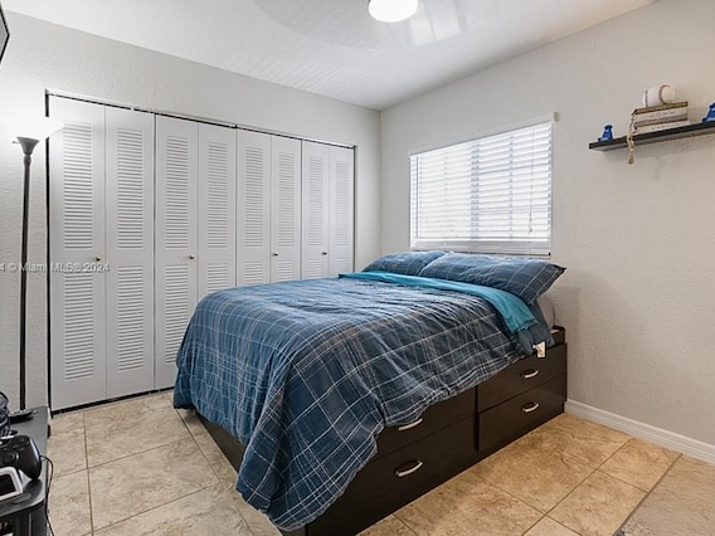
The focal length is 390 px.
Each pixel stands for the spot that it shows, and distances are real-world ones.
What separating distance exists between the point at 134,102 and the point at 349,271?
2.34 metres

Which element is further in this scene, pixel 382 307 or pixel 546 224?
pixel 546 224

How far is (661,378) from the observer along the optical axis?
230cm

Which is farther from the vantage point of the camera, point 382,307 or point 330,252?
point 330,252

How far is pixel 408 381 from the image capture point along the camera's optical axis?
1.62 m

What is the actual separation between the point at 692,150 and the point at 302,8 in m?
2.29

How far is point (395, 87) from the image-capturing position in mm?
3516

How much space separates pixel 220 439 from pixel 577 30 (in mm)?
3277

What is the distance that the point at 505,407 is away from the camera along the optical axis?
7.11 ft

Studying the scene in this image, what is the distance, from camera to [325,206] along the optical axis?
151 inches

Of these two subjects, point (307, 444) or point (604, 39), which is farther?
point (604, 39)

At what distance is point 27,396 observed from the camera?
8.06 ft

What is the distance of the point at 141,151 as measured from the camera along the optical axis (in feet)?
9.21

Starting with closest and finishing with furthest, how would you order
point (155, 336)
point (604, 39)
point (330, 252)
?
1. point (604, 39)
2. point (155, 336)
3. point (330, 252)

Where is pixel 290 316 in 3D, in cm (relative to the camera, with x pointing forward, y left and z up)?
(176, 30, -22)

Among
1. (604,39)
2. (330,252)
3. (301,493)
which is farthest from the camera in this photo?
(330,252)

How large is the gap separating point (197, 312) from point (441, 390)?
1.53 m

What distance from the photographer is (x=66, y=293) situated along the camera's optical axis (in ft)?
8.42

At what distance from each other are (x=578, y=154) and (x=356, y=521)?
2.51 metres

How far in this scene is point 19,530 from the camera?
908mm

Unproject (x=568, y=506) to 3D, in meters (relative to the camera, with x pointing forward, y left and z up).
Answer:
(1.71, -0.90, -1.02)

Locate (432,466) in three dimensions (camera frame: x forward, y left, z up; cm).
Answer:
(178, -34, -89)

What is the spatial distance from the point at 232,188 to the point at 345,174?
47.9 inches
